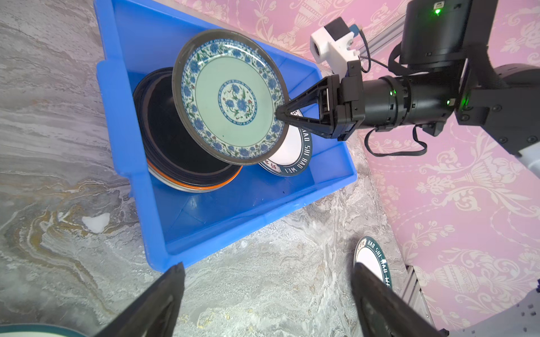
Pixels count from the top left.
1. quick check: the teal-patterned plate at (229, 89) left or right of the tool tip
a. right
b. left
b
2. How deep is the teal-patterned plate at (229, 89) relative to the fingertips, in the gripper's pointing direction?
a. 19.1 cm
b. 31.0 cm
a
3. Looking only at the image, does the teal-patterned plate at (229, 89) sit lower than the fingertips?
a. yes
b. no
b
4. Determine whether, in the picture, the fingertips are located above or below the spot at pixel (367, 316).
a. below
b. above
b
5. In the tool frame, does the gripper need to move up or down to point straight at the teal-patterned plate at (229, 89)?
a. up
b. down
a
